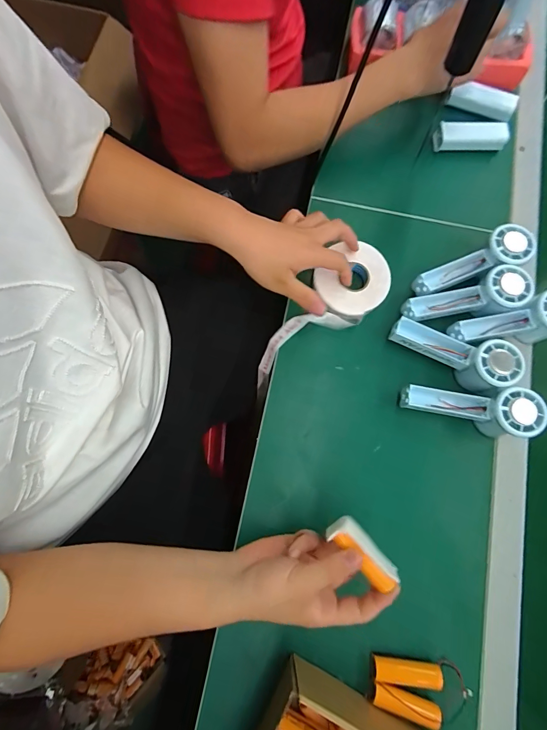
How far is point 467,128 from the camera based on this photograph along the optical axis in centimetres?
54.2

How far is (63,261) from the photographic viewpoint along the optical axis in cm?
28.3

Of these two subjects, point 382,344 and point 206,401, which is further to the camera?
point 206,401

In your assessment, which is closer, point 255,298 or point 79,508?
point 79,508

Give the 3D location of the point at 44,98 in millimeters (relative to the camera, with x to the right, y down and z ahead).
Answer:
(-185, -214, 281)

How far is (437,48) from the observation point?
0.46 metres

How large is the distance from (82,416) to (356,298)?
364 millimetres

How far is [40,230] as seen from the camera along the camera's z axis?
26.0 cm

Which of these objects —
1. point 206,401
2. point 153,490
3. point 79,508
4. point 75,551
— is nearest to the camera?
point 75,551

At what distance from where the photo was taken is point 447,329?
0.46 m

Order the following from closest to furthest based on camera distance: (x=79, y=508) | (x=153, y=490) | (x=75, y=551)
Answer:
(x=75, y=551) < (x=79, y=508) < (x=153, y=490)

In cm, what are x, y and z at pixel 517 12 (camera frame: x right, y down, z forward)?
(35.5, -51.5, 52.6)

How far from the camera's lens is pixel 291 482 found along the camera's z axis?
42.8 cm

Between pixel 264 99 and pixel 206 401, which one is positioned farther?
pixel 206 401

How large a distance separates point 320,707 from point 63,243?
1.520ft

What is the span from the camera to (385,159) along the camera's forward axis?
1.857ft

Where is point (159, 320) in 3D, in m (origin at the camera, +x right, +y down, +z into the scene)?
(-0.160, -0.062, 0.488)

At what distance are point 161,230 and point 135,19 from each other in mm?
346

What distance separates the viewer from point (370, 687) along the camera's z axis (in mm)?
374

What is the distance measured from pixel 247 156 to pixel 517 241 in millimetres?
379

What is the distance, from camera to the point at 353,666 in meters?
0.39

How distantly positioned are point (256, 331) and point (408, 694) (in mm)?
589

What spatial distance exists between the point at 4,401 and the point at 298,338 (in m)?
0.33
